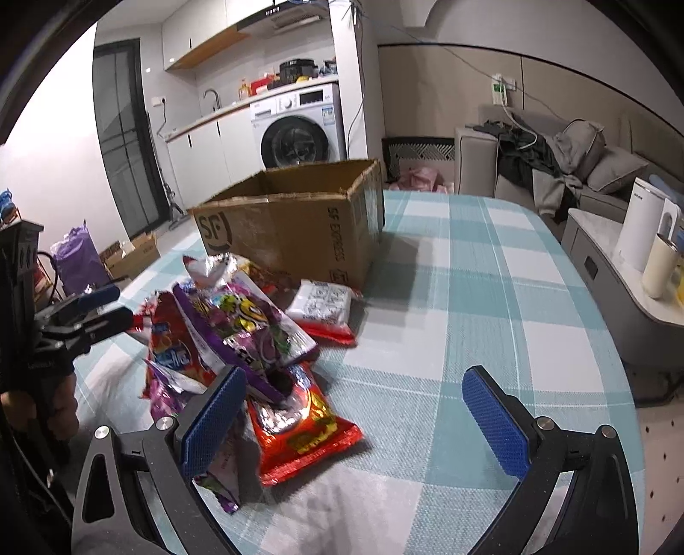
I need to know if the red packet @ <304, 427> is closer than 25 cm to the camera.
yes
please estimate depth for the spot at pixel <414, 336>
21.2 cm from the camera.
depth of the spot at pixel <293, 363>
It's roughly 17.2 cm from the lens.
